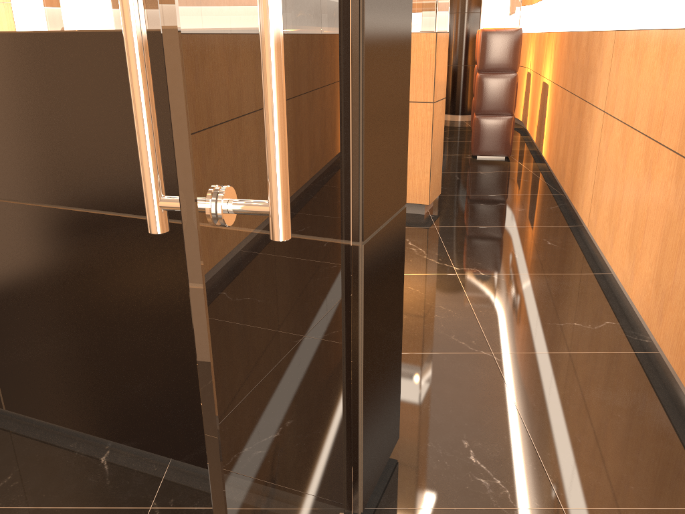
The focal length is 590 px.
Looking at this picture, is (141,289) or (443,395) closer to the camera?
(141,289)

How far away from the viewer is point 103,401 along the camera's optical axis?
2.10 meters

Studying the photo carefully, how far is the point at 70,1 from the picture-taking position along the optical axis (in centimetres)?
161

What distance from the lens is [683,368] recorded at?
2.39m

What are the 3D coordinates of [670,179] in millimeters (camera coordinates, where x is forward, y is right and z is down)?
(2674, 1479, -351)

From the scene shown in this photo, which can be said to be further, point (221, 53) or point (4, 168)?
point (4, 168)

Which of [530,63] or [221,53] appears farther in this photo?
[530,63]

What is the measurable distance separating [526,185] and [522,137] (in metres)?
3.05

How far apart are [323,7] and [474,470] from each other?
164 centimetres

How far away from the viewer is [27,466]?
83.5 inches

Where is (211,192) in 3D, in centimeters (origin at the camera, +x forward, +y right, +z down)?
(64, -14, -7)

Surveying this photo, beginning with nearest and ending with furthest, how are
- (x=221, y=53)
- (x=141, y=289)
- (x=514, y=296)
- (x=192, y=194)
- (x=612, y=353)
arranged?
1. (x=192, y=194)
2. (x=221, y=53)
3. (x=141, y=289)
4. (x=612, y=353)
5. (x=514, y=296)

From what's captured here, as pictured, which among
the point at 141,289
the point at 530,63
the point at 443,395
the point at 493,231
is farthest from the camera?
the point at 530,63

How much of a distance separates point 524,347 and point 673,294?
0.70 metres

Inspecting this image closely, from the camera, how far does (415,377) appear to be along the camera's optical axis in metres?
2.65

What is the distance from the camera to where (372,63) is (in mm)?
1415

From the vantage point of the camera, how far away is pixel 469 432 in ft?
7.48

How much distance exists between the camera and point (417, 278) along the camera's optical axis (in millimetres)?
3730

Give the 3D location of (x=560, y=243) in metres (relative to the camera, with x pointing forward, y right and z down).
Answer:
(4.31, 1.58, -0.09)

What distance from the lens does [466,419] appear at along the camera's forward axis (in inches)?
92.7

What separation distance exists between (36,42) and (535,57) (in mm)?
7822

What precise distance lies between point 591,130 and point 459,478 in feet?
10.6

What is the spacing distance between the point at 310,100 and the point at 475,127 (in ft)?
21.3
